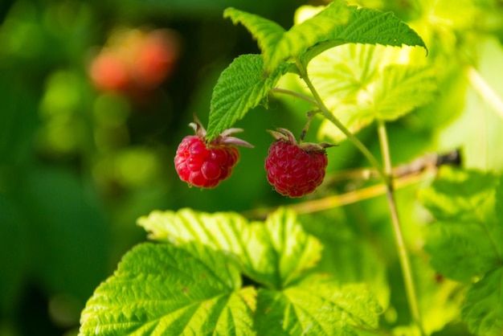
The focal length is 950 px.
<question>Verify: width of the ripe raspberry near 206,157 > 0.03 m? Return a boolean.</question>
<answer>False</answer>
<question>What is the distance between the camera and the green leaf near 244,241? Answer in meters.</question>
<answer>0.265 m</answer>
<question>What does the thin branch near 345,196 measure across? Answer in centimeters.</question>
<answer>0.4 cm</answer>
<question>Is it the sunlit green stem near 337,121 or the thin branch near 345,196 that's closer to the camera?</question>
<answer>The sunlit green stem</answer>
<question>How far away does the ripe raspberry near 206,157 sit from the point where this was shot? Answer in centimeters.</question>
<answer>23.5 cm</answer>
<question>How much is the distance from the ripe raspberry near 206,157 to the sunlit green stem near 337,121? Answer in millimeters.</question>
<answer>34 mm</answer>
